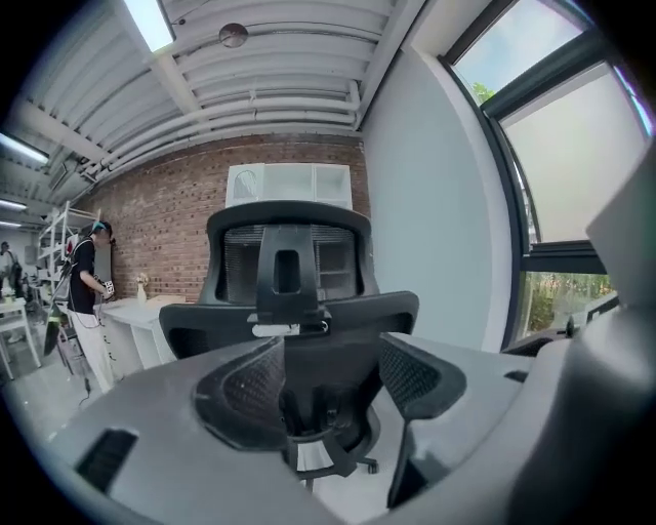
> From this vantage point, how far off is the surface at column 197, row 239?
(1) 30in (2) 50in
2
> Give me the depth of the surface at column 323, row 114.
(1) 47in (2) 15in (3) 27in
1
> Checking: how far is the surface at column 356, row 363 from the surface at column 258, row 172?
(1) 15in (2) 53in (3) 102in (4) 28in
2
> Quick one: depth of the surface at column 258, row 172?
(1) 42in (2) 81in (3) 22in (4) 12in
1
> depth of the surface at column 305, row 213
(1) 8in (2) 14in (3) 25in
1
